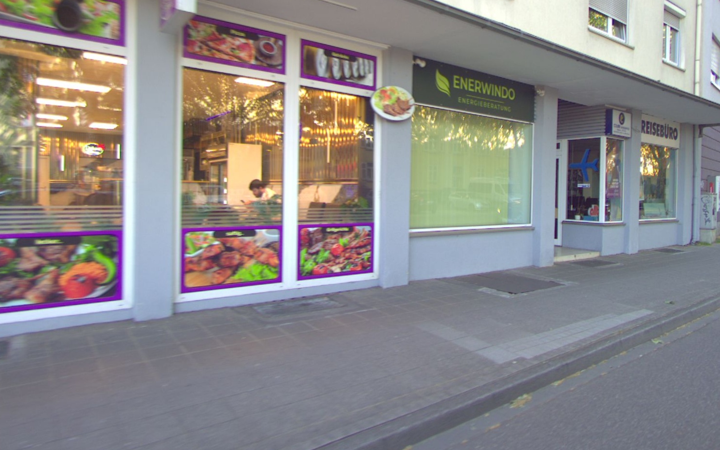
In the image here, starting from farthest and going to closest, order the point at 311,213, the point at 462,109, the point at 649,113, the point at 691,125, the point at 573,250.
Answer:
the point at 691,125 → the point at 649,113 → the point at 573,250 → the point at 462,109 → the point at 311,213

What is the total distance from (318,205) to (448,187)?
7.43 feet

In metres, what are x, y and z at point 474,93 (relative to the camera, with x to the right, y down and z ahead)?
(1.82, -2.00, 7.40)

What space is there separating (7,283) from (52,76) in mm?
5247

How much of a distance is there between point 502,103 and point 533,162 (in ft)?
4.55

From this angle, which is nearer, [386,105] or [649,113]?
[386,105]

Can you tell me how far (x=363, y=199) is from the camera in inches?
257

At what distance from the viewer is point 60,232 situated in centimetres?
451

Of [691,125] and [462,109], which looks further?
[691,125]

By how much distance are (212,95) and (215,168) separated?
4.88ft

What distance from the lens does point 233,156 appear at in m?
9.37

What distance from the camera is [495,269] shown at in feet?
26.0

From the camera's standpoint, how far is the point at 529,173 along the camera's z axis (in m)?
8.68

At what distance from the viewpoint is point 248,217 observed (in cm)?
548

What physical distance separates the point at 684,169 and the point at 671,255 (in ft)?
11.3

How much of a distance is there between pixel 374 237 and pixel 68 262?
136 inches

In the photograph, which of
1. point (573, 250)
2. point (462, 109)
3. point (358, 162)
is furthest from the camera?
point (573, 250)

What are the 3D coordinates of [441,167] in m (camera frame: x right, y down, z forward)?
(1.36, -0.93, 7.92)

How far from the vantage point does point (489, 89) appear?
7613mm

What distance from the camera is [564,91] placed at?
29.4 ft

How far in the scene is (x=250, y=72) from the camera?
5.37 meters

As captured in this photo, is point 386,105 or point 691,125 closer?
point 386,105

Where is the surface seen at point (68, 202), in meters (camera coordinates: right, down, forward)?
(-2.66, -0.20, 4.56)
